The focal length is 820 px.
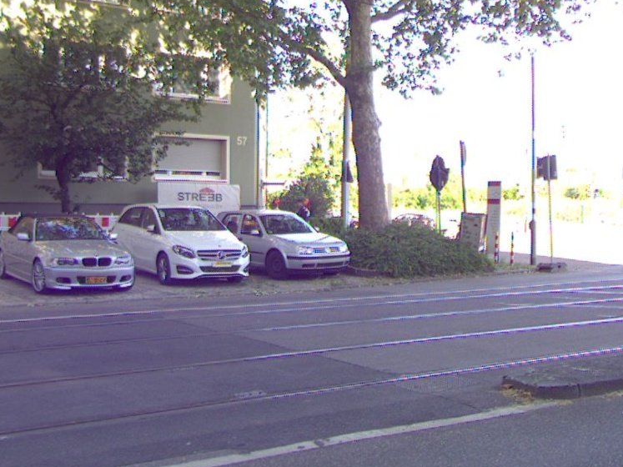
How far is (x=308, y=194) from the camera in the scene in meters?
30.5

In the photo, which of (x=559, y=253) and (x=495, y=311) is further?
(x=559, y=253)

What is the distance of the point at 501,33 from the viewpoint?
81.0 ft

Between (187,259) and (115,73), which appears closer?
(187,259)

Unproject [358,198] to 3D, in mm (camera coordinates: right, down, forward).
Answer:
(1192, -877, 20964)

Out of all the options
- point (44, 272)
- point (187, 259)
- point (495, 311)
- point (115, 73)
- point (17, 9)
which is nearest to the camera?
point (495, 311)

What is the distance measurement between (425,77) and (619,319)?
15.2 meters

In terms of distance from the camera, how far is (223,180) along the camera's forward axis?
29.8 metres

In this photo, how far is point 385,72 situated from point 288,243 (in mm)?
9533

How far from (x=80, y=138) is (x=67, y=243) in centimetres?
895

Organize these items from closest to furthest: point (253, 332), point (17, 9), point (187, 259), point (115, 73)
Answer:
point (253, 332) → point (187, 259) → point (115, 73) → point (17, 9)

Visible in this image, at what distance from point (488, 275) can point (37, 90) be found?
16.6m

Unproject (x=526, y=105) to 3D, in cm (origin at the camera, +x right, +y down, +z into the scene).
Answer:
(601, -345, 2299)

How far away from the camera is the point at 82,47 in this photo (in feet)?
81.6

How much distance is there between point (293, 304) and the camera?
1146cm

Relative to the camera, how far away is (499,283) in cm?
1538

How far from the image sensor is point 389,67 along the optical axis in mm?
25094

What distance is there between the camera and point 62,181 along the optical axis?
24.5 m

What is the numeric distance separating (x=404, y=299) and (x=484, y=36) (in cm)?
1517

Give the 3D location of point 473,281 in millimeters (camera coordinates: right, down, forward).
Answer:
(3085, 871, 15852)

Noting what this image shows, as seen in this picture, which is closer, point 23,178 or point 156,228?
point 156,228

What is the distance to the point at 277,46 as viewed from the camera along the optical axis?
20458 millimetres

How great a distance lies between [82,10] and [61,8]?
757 millimetres
